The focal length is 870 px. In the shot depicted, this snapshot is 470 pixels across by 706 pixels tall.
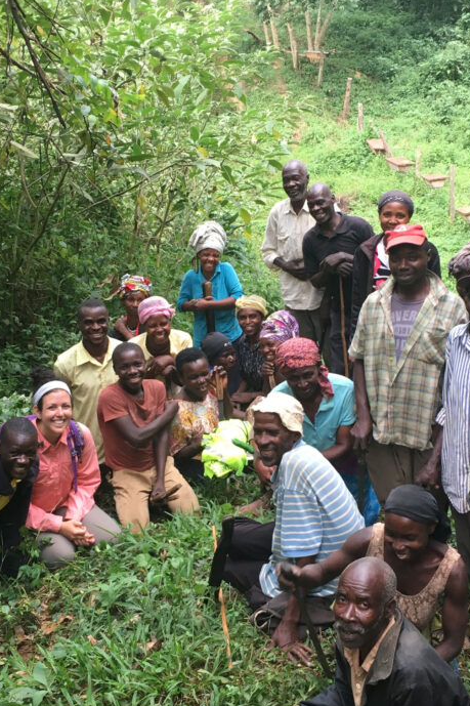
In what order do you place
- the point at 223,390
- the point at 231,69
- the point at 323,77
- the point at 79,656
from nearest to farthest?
the point at 79,656, the point at 223,390, the point at 231,69, the point at 323,77

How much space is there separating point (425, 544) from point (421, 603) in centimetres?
27

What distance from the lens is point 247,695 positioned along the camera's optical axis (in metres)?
3.91

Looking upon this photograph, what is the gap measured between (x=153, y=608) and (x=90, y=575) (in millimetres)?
576

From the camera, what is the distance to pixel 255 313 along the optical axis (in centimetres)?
640

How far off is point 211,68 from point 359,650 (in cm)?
759

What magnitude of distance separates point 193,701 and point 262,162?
643cm

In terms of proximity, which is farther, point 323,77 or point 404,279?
point 323,77

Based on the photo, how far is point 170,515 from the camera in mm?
5696

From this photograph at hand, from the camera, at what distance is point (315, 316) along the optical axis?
6.85 m

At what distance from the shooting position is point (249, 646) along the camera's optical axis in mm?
4272

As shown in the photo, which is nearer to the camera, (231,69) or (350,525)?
(350,525)

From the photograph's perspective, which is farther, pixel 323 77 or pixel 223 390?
pixel 323 77

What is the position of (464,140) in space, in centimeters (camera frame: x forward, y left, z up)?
(2035, -536, 495)

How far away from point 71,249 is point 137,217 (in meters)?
0.95

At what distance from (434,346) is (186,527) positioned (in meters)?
1.99

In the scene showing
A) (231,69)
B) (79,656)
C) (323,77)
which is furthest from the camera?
(323,77)

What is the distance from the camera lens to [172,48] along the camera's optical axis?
7821 millimetres

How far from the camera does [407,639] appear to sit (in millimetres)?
3204

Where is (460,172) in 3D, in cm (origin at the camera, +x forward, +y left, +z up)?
(1832, -474, 379)

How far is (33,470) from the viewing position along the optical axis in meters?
4.80

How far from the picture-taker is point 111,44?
23.5 ft

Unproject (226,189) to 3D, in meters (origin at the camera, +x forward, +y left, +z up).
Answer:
(10.03, 0.09, 1.88)
